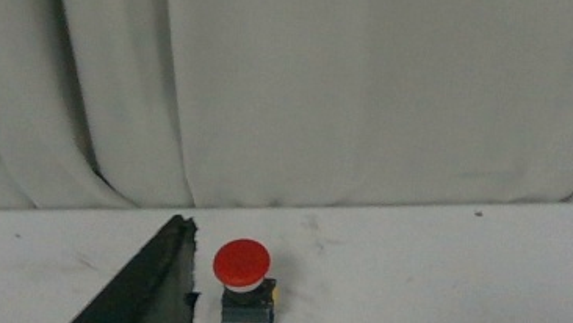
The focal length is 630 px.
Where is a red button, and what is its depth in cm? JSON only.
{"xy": [243, 259], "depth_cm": 40.6}
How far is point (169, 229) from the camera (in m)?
0.092
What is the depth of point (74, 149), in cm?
47.4
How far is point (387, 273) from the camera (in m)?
0.485
